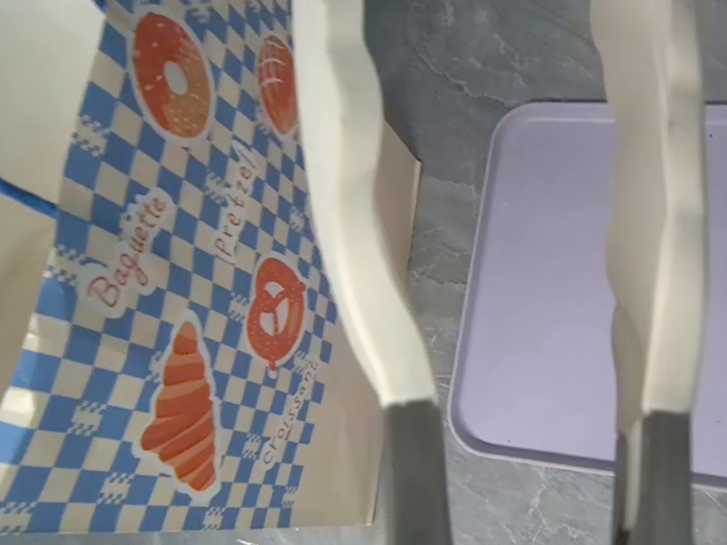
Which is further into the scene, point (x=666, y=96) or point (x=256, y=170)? Point (x=256, y=170)
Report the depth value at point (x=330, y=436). 394 mm
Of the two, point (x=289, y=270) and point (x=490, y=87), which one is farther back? Point (x=490, y=87)
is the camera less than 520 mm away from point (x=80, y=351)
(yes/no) Yes
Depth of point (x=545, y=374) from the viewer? 424 mm
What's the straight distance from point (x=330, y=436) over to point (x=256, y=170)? 156 mm
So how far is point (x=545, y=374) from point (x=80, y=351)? 290 mm
